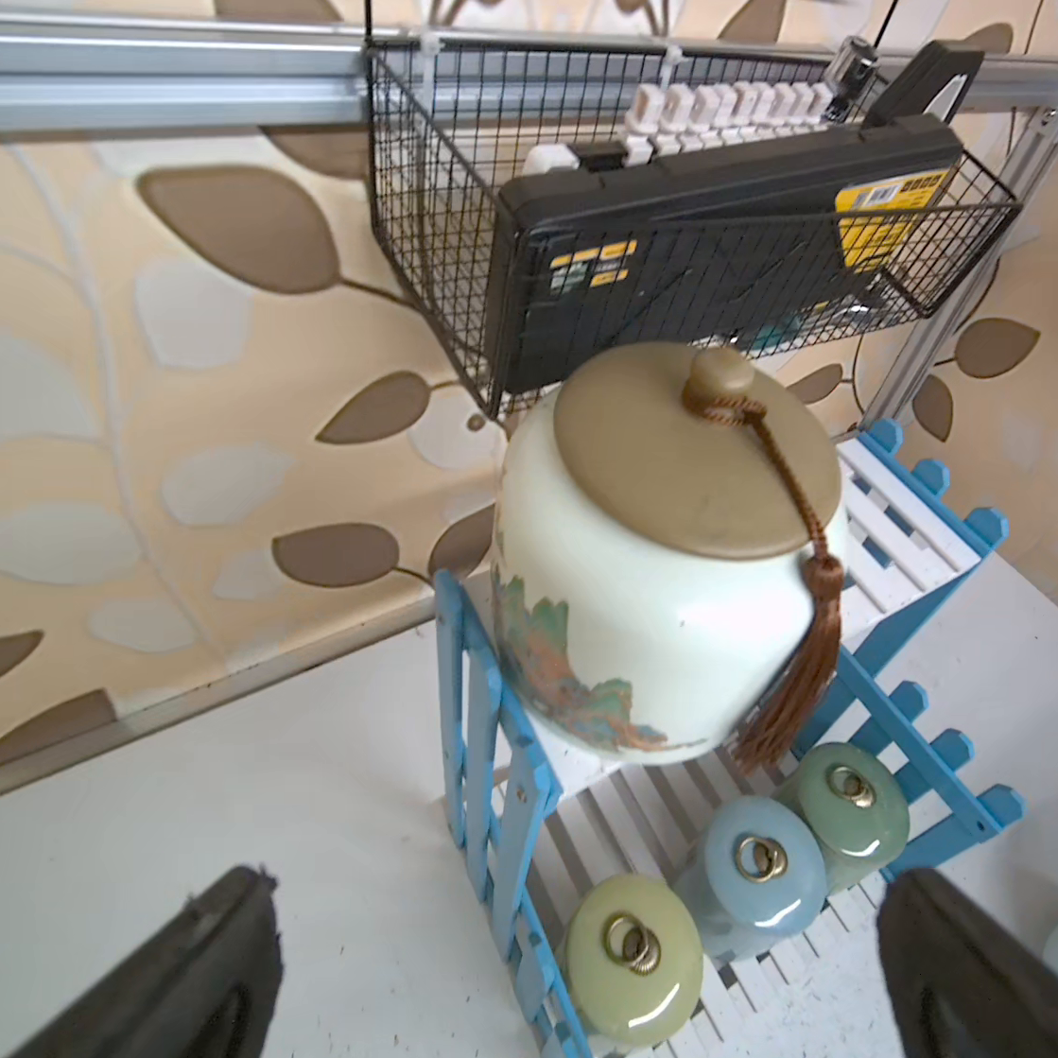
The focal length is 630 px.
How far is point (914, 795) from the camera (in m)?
0.45
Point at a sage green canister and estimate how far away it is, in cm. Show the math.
Pixel: (842, 792)
Opposite edges: (810, 829), (895, 783)
Size in pixels = sqrt((895 - 810)^2 + (829 - 783)^2) = 97 px
Actual size: about 6.9 cm
Distance from the camera = focal length * actual size / size in pixels = 630 * 6.9 / 97 = 44.8 cm
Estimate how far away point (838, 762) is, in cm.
44.4
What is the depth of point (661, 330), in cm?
30.6
